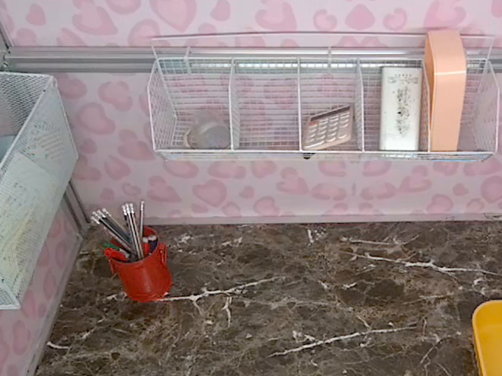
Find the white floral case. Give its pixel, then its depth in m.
(401, 86), 0.939 m
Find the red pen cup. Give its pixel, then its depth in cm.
(148, 278), 111.0 cm
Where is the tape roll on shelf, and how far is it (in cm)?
(214, 134), 97.5 cm
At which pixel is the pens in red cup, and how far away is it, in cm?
(131, 239), 106.8 cm
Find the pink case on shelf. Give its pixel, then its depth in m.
(446, 51), 0.835 m
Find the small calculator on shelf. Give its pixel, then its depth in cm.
(323, 128), 97.1 cm
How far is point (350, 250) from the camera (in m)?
1.184
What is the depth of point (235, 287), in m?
1.124
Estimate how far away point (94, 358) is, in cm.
102.7
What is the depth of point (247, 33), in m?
0.959
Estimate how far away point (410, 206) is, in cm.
125.4
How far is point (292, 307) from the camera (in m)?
1.090
